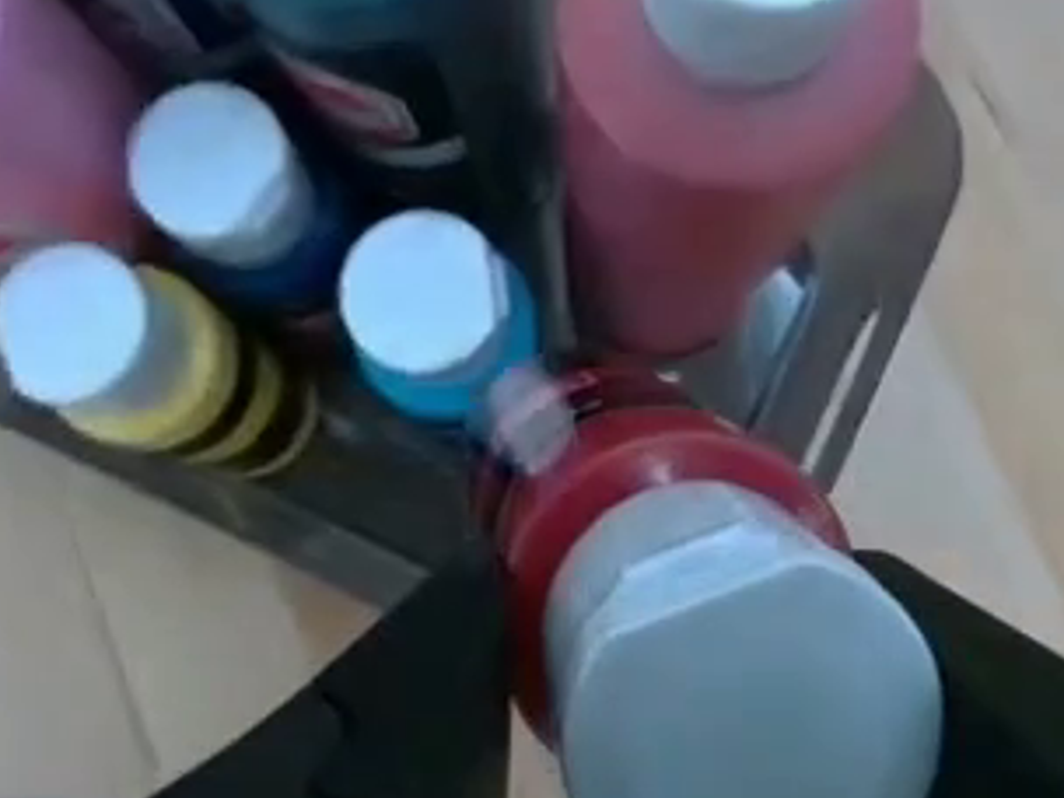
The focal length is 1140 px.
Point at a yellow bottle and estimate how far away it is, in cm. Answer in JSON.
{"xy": [127, 355], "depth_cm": 18.5}
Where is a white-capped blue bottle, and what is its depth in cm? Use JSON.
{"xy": [439, 302], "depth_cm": 18.7}
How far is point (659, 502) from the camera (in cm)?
9.2
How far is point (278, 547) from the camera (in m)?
0.282
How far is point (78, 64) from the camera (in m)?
0.182
